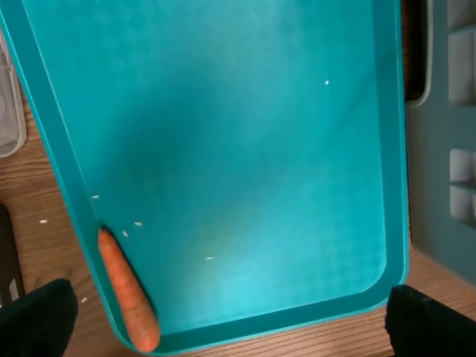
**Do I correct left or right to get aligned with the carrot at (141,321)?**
Left.

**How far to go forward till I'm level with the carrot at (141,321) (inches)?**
5.7 in.

